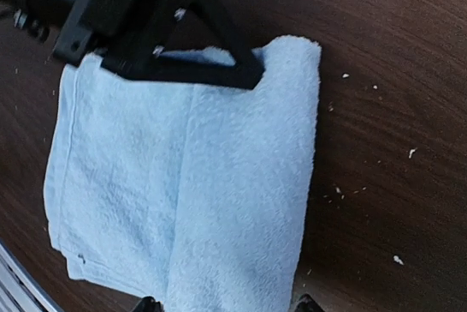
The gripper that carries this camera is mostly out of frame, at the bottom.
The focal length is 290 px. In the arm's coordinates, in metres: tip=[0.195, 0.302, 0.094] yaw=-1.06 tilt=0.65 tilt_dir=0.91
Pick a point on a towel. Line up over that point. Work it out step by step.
Towel: pixel (176, 183)
Spot straight below the gripper: (253, 278)
Offset right in the picture ≈ -0.050 m
Offset up in the picture ≈ 0.052 m
Picture right, in the arm's axes = (cos(yaw), sin(yaw)) = (cos(-1.06), sin(-1.06)) = (0.489, -0.872)
Picture up, in the arm's axes = (-sin(yaw), cos(yaw)) = (0.872, 0.489)
Move = offset right × picture right + offset up × picture up = -0.050 × (0.489, -0.872) + 0.052 × (0.872, 0.489) = (0.021, 0.069) m
New position = tip + move = (0.195, 0.302) + (0.021, 0.069) = (0.216, 0.371) m
Length of the move = √(0.021² + 0.069²) = 0.072 m
Lined up before moving (within 0.02 m)? 0.072 ≥ 0.02, so no
